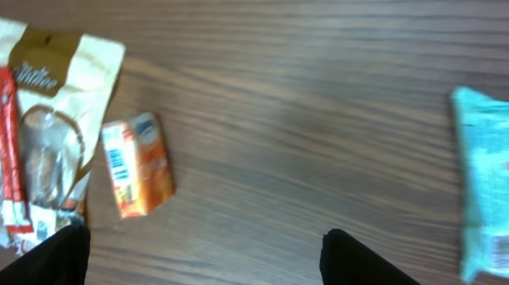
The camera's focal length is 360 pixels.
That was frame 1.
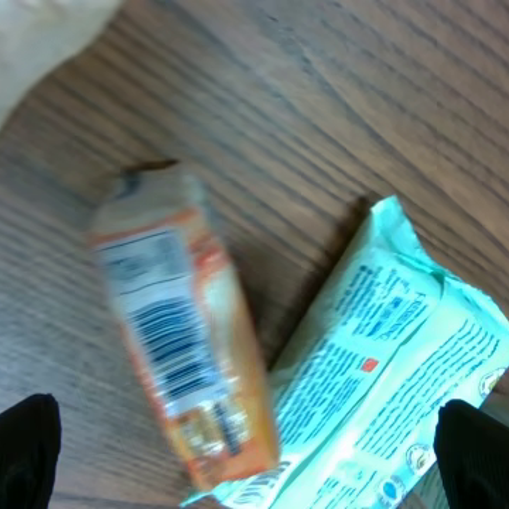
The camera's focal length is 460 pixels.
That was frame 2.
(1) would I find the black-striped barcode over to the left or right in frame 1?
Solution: Right
